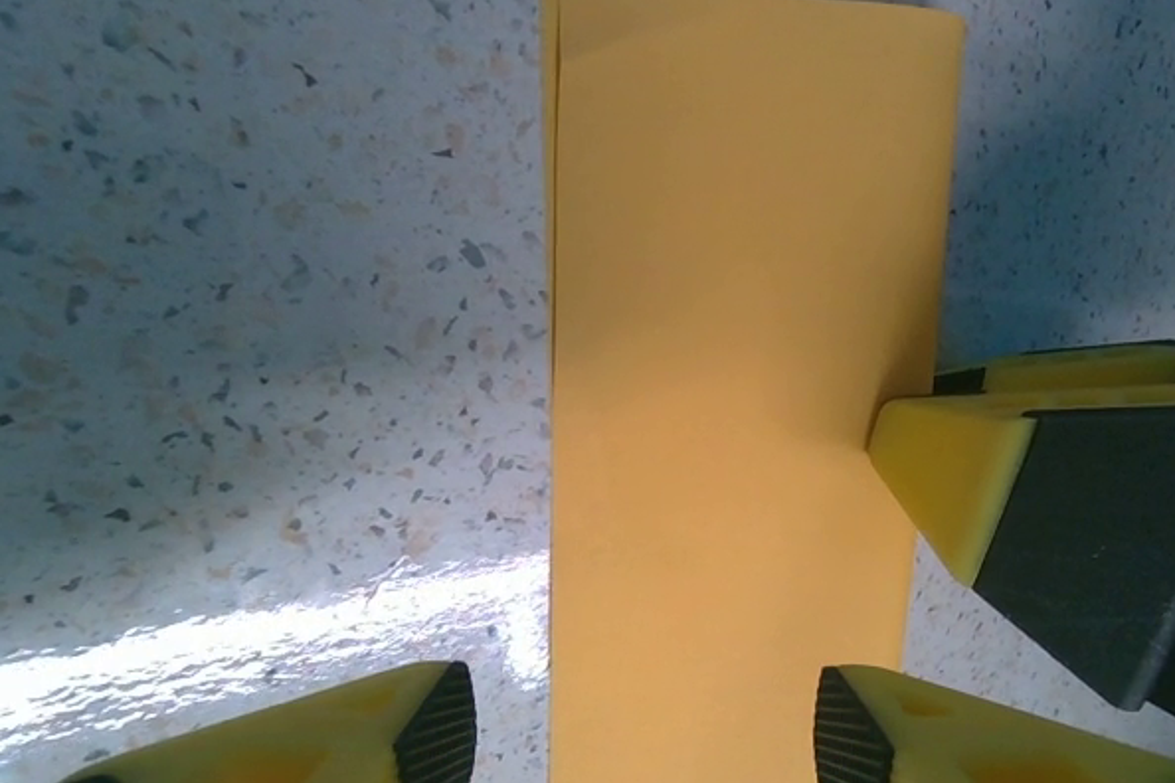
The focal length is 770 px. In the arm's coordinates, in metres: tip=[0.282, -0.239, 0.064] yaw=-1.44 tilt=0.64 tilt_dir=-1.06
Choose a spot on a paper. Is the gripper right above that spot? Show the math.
Paper: pixel (754, 143)
Spot straight below the gripper: (470, 548)
Error right in the image ~ 0.061 m
Error up in the image ~ 0.071 m
Image right, in the arm's axes = (cos(yaw), sin(yaw)) = (cos(-1.44), sin(-1.44)) = (0.130, -0.991)
Image up, in the arm's axes = (-sin(yaw), cos(yaw)) = (0.991, 0.130)
Move = error right * image right + error up * image up = 0.061 * (0.130, -0.991) + 0.071 * (0.991, 0.130) = (0.078, -0.051) m
Target = tip + move = (0.282, -0.239) + (0.078, -0.051) = (0.360, -0.290) m
Length of the move = sqrt(0.078**2 + (-0.051)**2) = 0.093 m
Lined up (within 0.02 m)? 0.093 >= 0.02, so no
